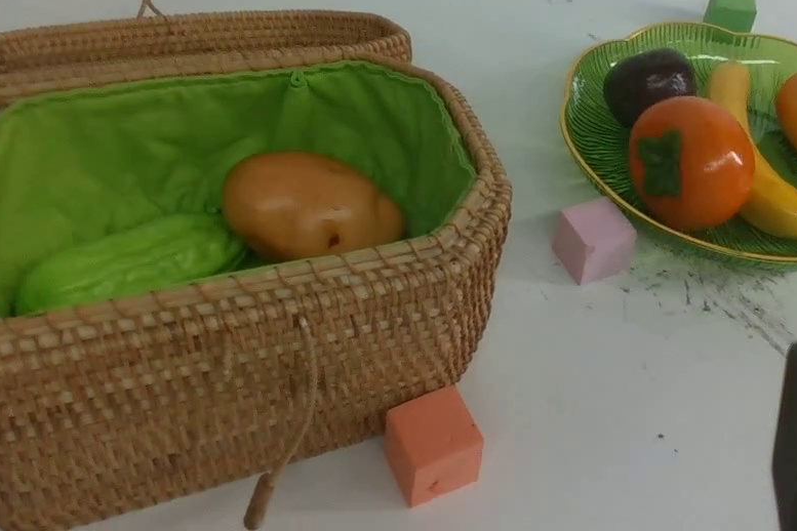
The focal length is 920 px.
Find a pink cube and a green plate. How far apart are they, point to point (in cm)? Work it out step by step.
Pink cube: at (594, 240), depth ≈ 52.8 cm
Green plate: at (731, 242), depth ≈ 56.9 cm
Offset across the image ≈ 8.8 cm
Depth offset = 56.9 - 52.8 = 4.1 cm
Distance = √(offset across the image² + depth offset²) = √(8.8² + 4.1²) = 9.7 cm
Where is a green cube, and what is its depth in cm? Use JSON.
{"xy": [731, 6], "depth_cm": 73.0}
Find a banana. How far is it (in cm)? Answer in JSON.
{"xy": [776, 209], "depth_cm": 55.9}
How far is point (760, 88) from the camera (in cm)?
68.0
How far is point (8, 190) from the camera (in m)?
0.45
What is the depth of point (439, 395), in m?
0.44
